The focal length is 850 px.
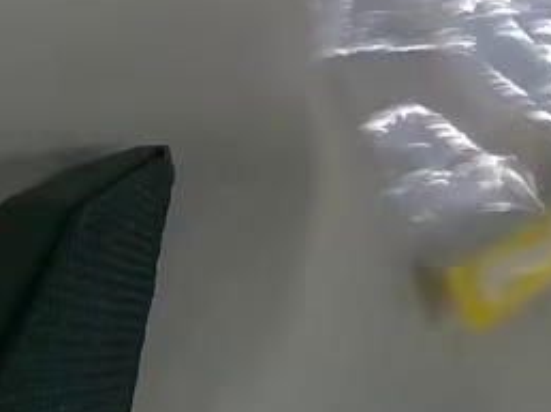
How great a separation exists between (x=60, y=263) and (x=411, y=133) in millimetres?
71

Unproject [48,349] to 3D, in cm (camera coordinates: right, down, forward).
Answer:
(-1.7, 1.1, 7.0)

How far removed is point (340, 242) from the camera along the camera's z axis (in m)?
0.12

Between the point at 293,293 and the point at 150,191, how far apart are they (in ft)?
0.09

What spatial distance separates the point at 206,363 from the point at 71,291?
3.0cm

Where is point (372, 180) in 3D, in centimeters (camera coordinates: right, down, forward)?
(1.4, -0.4, 12.3)

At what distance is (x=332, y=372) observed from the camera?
111 mm

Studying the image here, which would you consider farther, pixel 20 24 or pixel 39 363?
pixel 20 24

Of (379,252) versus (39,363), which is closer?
(39,363)

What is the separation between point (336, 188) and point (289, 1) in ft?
0.09

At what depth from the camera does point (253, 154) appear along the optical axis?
11.2 cm

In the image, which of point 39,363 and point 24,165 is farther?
point 24,165

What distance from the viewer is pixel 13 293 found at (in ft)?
0.22

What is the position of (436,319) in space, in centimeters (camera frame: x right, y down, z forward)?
(2.4, 1.7, 12.5)

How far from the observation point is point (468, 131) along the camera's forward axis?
13.6 centimetres

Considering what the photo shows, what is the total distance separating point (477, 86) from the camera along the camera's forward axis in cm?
13.8

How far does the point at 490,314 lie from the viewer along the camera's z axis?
0.13 meters

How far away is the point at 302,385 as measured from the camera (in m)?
0.11

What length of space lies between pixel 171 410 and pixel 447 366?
0.05 meters

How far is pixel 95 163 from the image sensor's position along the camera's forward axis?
0.09 meters
